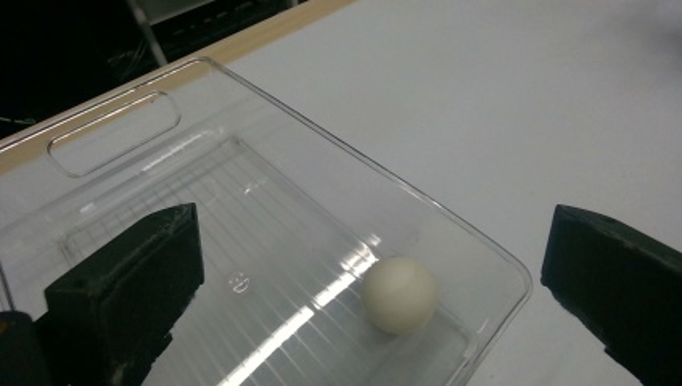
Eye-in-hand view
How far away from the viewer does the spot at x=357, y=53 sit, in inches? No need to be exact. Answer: 15
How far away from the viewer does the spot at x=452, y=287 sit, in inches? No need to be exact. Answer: 8
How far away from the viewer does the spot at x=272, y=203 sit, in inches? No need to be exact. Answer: 10
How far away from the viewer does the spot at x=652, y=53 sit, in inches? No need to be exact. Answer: 14
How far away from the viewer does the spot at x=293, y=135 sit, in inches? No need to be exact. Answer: 10
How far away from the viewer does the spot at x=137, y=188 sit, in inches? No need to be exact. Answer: 11
